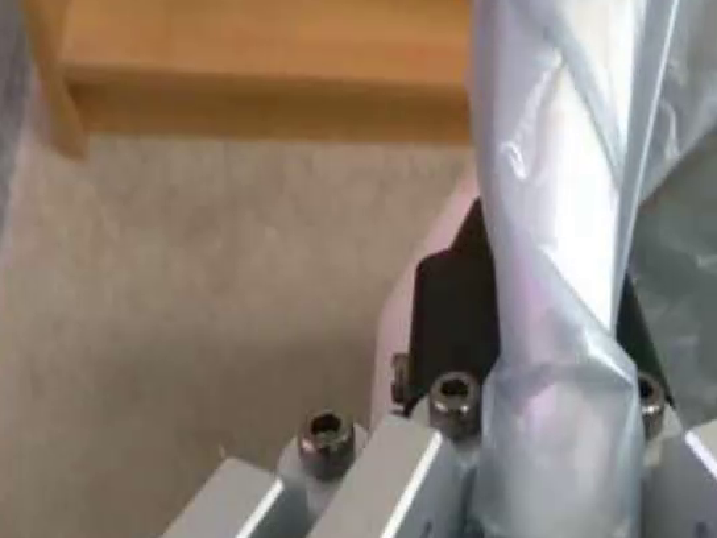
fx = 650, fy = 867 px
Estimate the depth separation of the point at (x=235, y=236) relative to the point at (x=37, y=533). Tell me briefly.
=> 7.9 cm behind.
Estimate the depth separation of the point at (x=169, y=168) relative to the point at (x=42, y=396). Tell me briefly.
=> 6.6 cm behind.
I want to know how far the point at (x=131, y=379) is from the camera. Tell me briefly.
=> About 41.2 cm.
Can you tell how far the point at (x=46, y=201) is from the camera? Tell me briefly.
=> Roughly 44.9 cm.
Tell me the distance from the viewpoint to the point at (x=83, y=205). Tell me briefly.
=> About 45.1 cm from the camera.
